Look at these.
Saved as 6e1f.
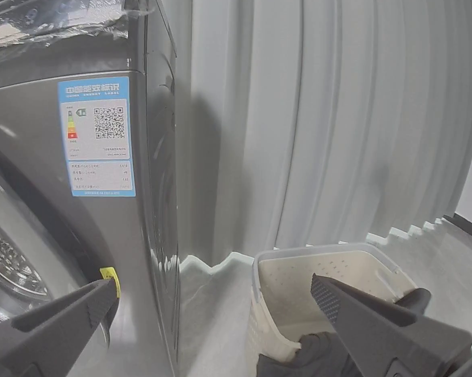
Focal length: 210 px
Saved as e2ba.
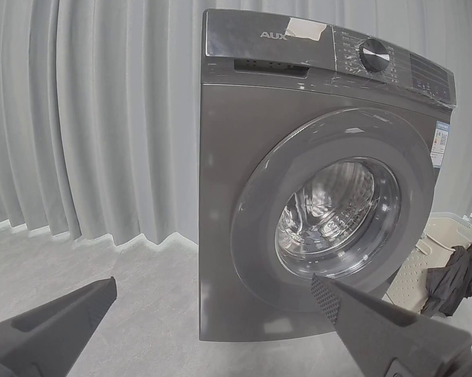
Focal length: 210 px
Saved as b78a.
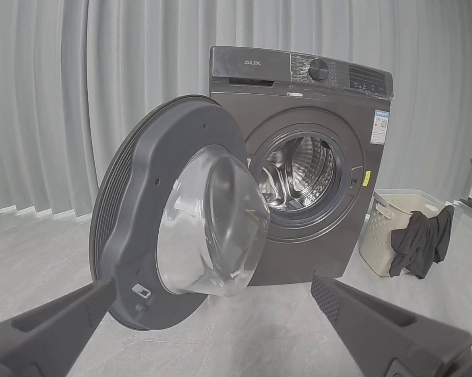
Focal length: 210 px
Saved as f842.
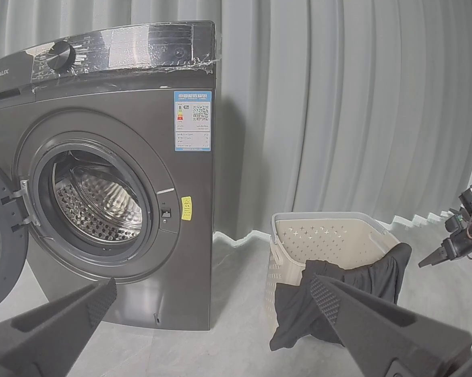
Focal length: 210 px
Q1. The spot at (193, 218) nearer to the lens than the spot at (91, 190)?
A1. yes

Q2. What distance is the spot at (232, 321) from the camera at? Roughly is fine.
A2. 26 inches

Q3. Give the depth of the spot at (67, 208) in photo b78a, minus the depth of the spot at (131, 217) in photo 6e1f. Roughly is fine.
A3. 36 inches

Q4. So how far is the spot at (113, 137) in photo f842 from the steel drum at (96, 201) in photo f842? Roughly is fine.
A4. 16 inches

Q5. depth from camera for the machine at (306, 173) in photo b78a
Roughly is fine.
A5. 36 inches

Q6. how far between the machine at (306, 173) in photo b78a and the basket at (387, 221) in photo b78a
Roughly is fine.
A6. 17 inches

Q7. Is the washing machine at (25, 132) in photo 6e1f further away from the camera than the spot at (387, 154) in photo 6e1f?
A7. no

